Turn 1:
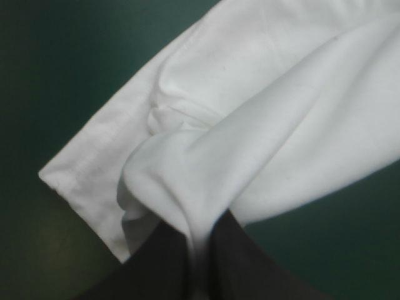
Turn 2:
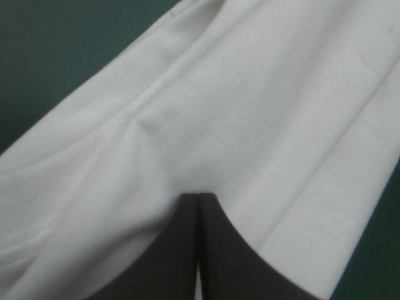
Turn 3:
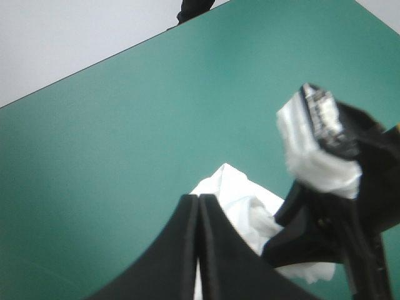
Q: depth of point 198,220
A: Around 9.6 centimetres.
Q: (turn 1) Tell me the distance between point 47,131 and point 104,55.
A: Around 7.0 centimetres.
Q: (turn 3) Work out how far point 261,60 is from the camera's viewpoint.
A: Around 59.9 centimetres.
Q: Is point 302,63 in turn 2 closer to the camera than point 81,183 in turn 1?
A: Yes.
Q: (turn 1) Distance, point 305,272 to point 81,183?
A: Around 17.5 centimetres.
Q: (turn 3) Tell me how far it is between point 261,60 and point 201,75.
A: Around 12.3 centimetres.
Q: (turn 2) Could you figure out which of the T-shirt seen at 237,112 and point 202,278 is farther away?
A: The T-shirt seen at 237,112.
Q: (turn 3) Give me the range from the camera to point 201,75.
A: Around 57.3 centimetres.
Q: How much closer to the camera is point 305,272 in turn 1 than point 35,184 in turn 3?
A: 22.7 centimetres.
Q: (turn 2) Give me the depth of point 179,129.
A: Around 11.7 centimetres.
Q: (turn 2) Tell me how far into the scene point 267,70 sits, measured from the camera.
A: Around 13.3 centimetres.
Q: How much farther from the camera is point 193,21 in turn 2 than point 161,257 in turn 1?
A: 5.0 centimetres.
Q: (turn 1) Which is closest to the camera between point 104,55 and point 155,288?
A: Point 155,288.
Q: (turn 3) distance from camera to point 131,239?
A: Around 42.8 centimetres.
